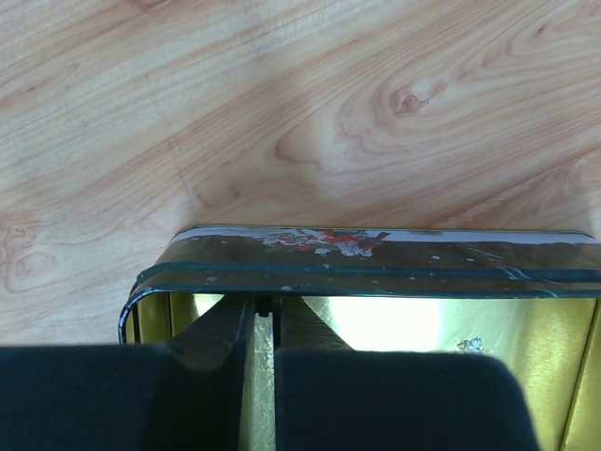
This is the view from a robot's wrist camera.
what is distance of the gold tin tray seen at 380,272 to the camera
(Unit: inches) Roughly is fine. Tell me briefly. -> The distance from the camera to the gold tin tray seen at 380,272 is 4 in.
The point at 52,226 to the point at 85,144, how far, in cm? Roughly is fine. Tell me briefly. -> The distance from the point at 52,226 to the point at 85,144 is 3 cm.
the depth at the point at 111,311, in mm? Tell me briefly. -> Measured from the camera, the point at 111,311 is 158 mm away.
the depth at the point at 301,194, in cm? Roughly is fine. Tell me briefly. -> The distance between the lens and the point at 301,194 is 15 cm.
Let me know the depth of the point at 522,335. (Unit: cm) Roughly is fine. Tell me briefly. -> The depth of the point at 522,335 is 17 cm.
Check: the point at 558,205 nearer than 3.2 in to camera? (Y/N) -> N
